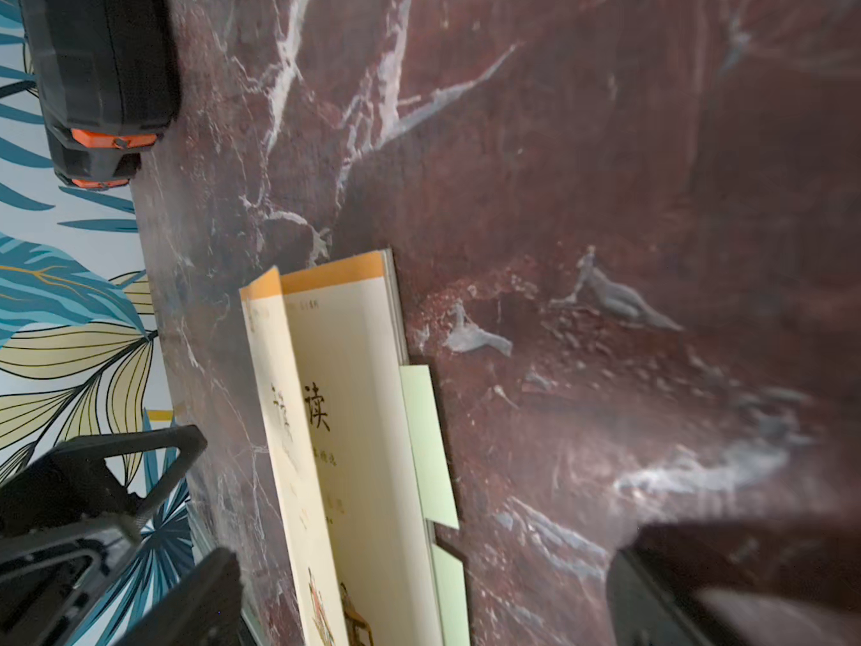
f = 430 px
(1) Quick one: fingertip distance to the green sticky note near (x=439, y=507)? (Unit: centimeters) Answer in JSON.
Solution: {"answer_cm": 5.3}
